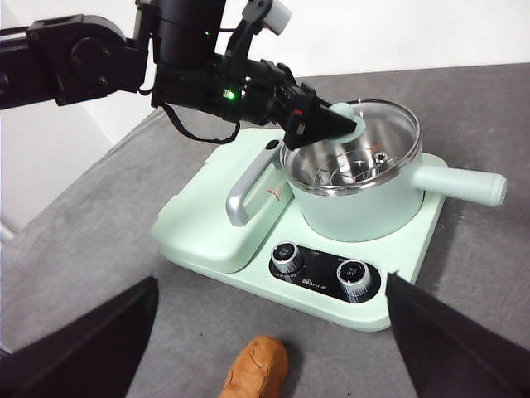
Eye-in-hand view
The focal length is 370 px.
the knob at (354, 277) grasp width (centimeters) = 3.3
